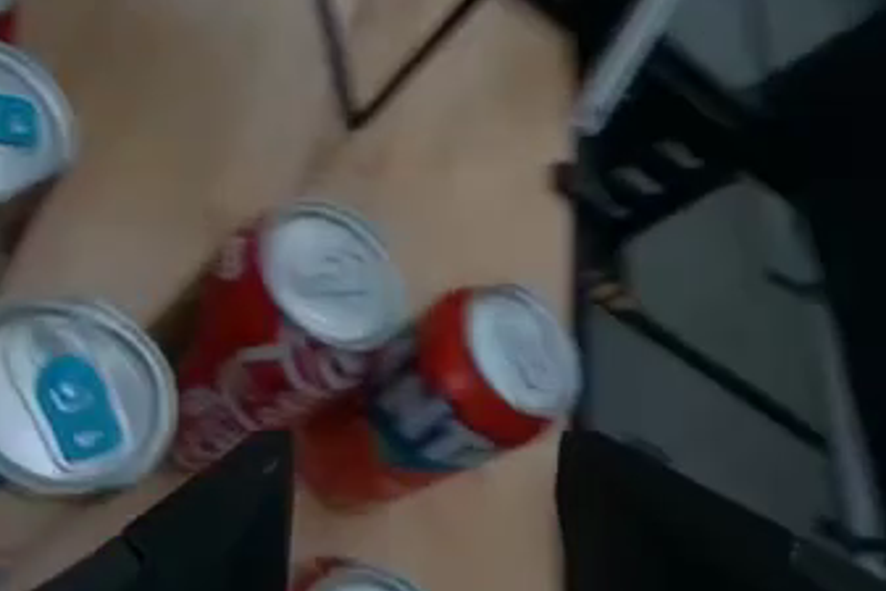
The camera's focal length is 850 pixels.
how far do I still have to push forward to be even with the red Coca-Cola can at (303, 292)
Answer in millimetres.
157

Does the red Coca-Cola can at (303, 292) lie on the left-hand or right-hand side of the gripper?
left

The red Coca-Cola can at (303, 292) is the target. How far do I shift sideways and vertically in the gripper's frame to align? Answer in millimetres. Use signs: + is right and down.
[-26, 27]

